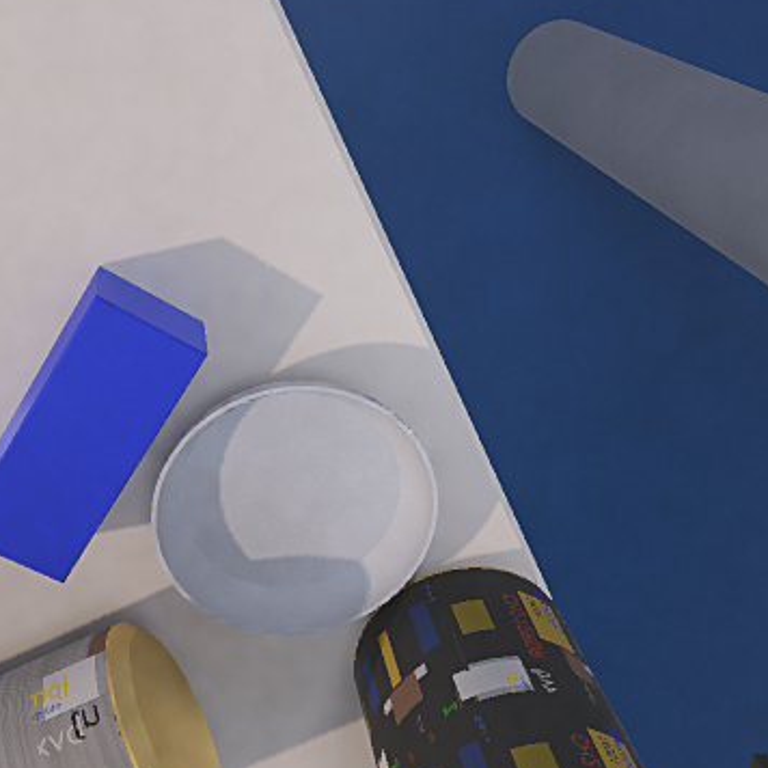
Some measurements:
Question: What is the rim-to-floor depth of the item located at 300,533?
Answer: about 1.3 cm

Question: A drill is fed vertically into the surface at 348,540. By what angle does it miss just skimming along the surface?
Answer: about 90 degrees

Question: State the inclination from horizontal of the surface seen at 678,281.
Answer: about 0 degrees

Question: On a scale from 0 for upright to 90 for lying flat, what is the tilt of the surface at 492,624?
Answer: about 0 degrees

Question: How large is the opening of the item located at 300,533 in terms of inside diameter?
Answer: about 7.5 cm

